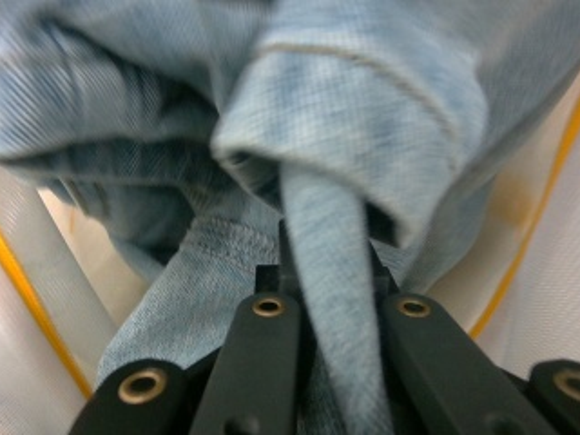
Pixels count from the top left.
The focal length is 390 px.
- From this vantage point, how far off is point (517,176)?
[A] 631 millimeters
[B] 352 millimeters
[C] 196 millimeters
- [C]
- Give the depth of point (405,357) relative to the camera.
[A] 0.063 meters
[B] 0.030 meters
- [A]
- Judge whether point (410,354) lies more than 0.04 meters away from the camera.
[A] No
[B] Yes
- [B]
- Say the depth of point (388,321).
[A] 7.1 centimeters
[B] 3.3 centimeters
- [A]
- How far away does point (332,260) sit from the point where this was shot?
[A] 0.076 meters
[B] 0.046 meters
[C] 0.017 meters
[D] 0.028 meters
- [A]
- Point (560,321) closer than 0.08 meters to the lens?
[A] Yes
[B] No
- [B]
